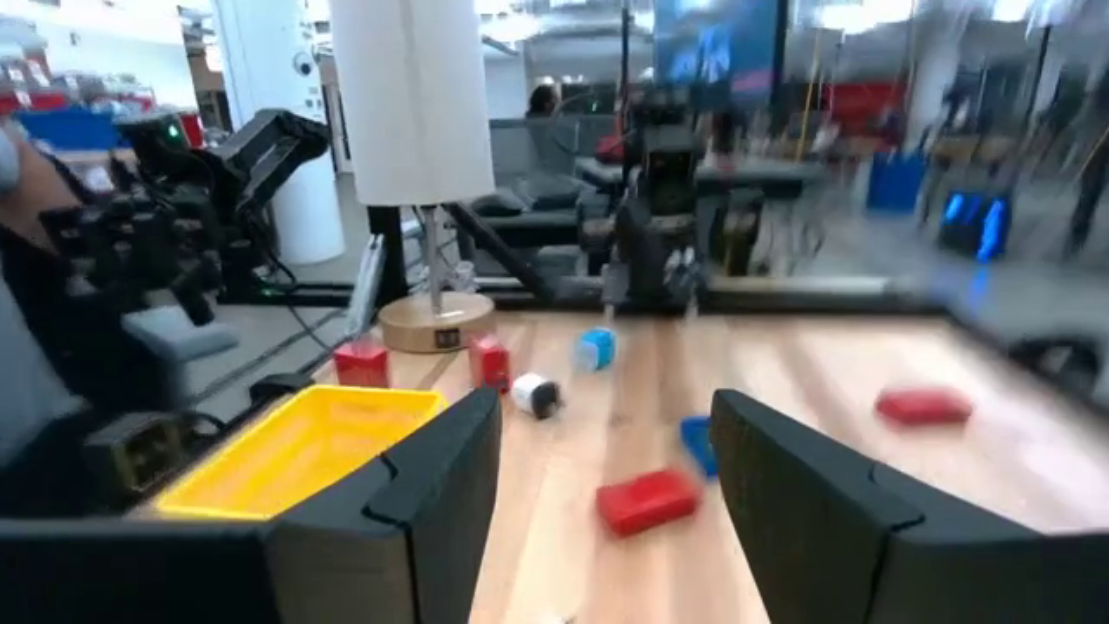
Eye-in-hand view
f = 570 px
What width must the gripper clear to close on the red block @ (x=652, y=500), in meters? approx. 0.032 m
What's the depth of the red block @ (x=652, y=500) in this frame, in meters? approx. 0.367 m
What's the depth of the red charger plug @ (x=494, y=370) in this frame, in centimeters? approx. 53.9 cm
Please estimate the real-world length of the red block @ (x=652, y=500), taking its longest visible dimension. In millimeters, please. approx. 67 mm
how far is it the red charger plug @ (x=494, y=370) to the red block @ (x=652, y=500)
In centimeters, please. approx. 22.1 cm
